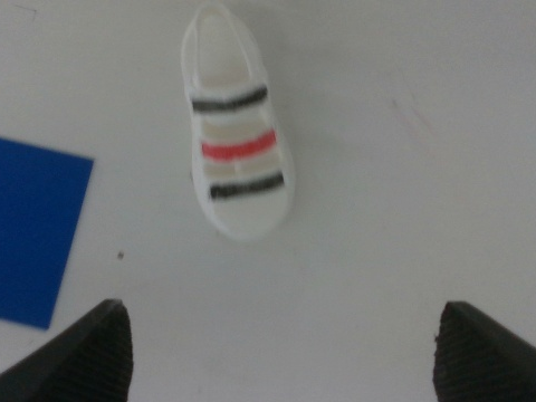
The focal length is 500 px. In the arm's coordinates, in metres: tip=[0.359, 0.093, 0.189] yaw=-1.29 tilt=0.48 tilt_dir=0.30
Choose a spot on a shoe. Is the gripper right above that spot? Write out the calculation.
Shoe: pixel (241, 166)
Where the gripper would land: (271, 291)
Error right in the picture: about -0.017 m
Error up in the picture: about 0.070 m
Picture right, in the arm's axes = (cos(yaw), sin(yaw)) = (cos(-1.29), sin(-1.29)) = (0.277, -0.961)
Picture up, in the arm's axes = (-sin(yaw), cos(yaw)) = (0.961, 0.277)
Move = error right * picture right + error up * picture up = -0.017 * (0.277, -0.961) + 0.070 * (0.961, 0.277) = (0.063, 0.036) m
Goal = tip + move = (0.359, 0.093) + (0.063, 0.036) = (0.422, 0.129) m
Length of the move = sqrt(0.063^2 + 0.036^2) = 0.073 m
Lined up (within 0.02 m)? 0.073 >= 0.02, so no
